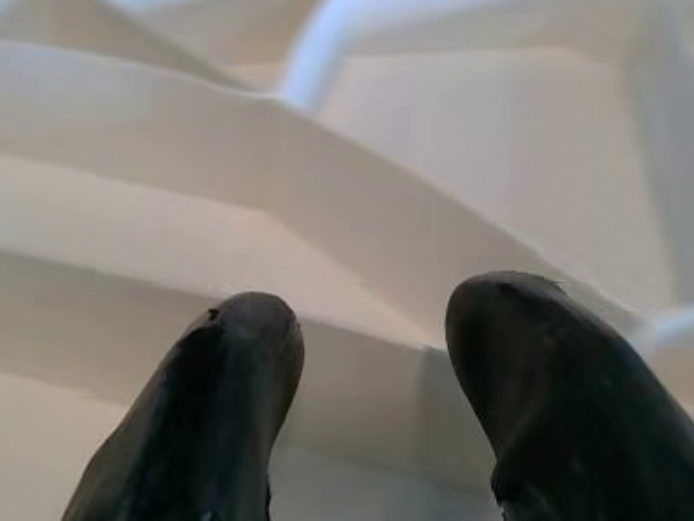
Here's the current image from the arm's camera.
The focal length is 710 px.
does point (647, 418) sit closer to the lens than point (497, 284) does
yes
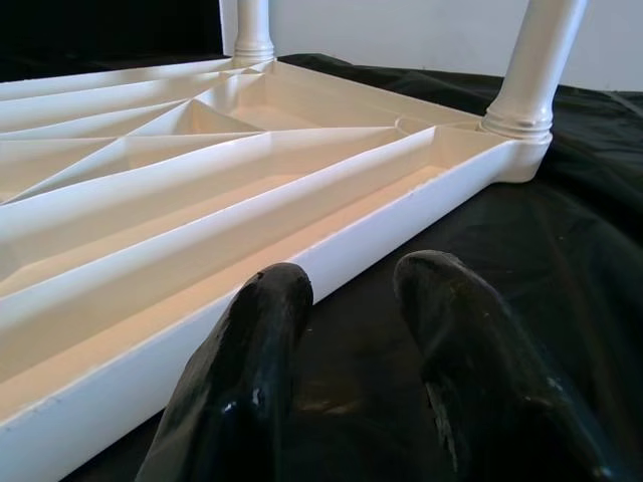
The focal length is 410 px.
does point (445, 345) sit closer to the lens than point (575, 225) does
yes
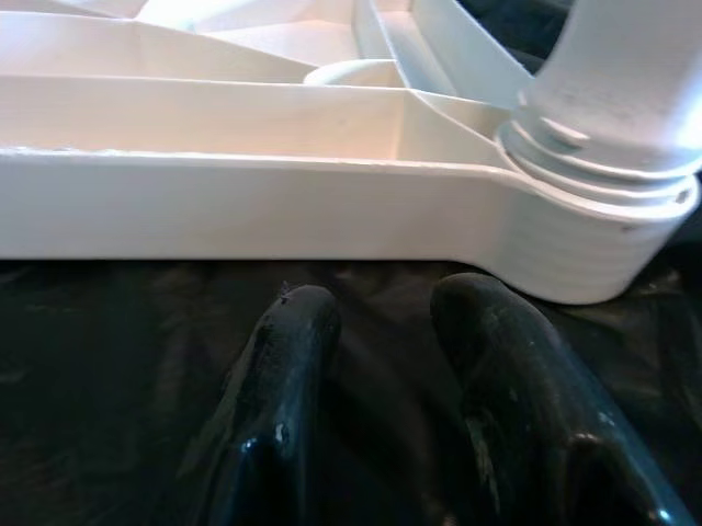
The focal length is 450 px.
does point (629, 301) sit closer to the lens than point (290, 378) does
no
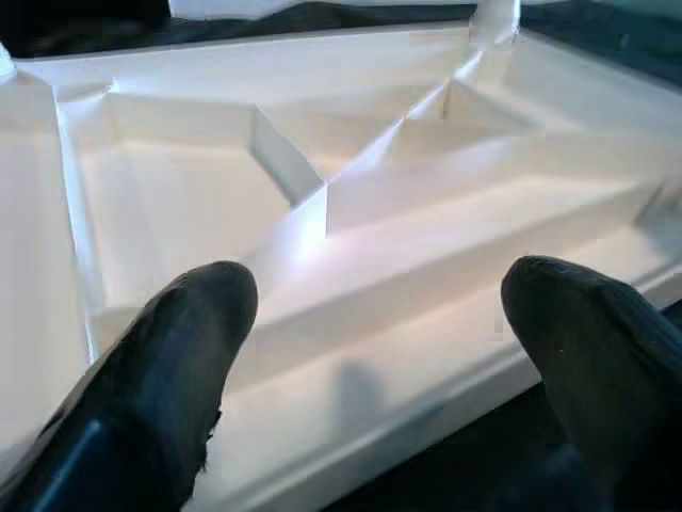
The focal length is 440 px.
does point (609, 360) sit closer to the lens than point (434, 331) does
yes
